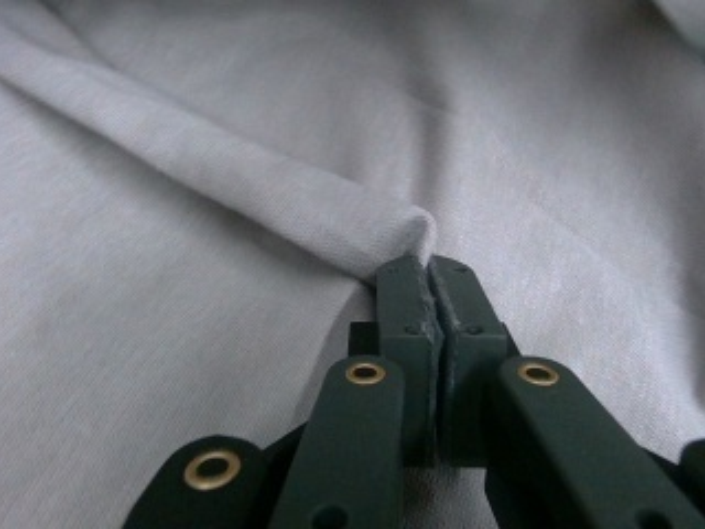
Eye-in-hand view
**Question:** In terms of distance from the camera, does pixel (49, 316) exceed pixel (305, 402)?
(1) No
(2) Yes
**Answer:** 2

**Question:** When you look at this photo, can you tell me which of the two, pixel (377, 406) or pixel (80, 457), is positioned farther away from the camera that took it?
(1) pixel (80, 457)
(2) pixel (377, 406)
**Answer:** 1

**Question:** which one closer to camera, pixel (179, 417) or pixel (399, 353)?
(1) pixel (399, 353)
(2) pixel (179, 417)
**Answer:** 1

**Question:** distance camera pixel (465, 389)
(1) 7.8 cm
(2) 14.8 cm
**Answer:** 1

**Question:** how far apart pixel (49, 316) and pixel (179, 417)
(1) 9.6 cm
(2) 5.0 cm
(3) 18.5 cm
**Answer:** 2

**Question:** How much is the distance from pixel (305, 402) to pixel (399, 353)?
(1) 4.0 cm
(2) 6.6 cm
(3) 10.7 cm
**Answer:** 1

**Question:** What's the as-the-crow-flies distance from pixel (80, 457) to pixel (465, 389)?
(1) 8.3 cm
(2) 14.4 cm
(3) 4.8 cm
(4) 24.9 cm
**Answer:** 1

